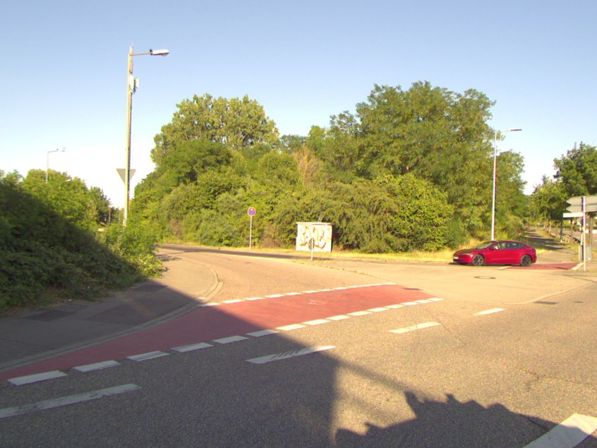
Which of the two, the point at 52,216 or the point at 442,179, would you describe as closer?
the point at 52,216

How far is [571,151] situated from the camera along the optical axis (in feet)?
126

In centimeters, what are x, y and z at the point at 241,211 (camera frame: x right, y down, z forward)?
(-488, -99, 4271)

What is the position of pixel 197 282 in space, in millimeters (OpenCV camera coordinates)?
(-2756, 1546, 13787)

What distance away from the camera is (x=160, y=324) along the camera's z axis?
27.3 feet

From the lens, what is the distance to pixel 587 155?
3801 cm

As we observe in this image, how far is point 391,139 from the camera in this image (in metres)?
52.4

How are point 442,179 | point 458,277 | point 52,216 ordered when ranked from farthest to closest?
point 442,179 → point 458,277 → point 52,216

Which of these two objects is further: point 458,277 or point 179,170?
point 179,170

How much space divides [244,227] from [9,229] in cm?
2957

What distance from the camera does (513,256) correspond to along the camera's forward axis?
2909cm

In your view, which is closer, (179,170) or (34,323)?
(34,323)

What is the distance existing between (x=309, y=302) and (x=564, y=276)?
13.0m

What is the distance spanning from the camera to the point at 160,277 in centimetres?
1449

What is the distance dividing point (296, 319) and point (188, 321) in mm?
1884

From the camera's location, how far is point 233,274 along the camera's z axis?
16392 millimetres

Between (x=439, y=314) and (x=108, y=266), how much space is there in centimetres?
789

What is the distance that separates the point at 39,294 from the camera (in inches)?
369

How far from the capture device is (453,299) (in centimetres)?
1251

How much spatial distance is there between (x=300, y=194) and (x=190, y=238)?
9982 millimetres

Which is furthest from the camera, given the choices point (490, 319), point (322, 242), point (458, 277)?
point (322, 242)

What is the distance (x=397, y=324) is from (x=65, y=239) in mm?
8807

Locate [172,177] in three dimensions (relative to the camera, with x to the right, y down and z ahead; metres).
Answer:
(-13.18, -4.61, 52.80)
